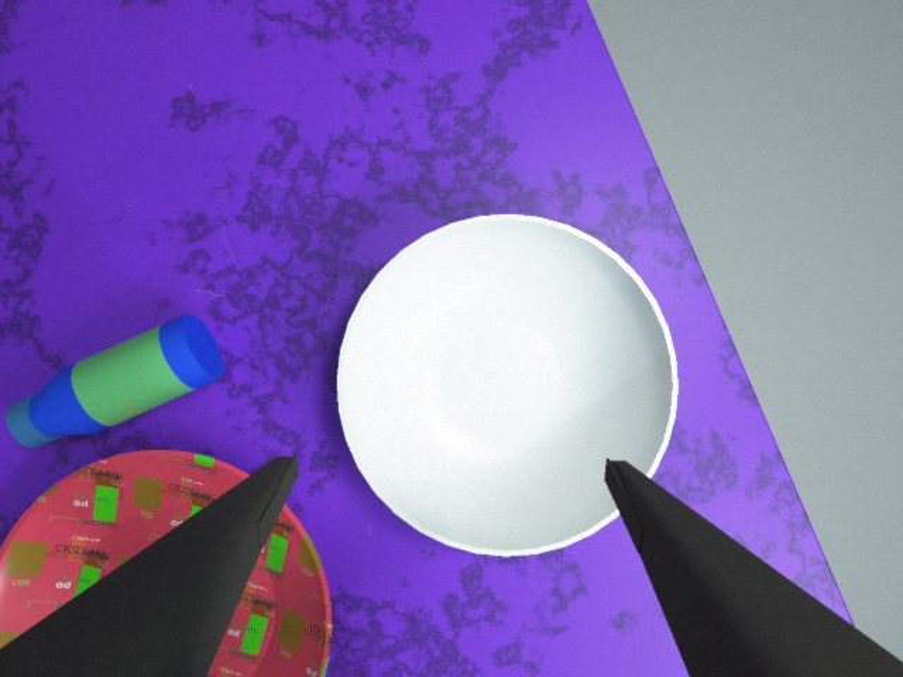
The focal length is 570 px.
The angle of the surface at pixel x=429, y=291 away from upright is 52°.
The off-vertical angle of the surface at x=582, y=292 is 50°.
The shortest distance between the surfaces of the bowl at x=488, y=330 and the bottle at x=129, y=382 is 8.1 cm.
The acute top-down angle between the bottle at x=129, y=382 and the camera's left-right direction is 24°.
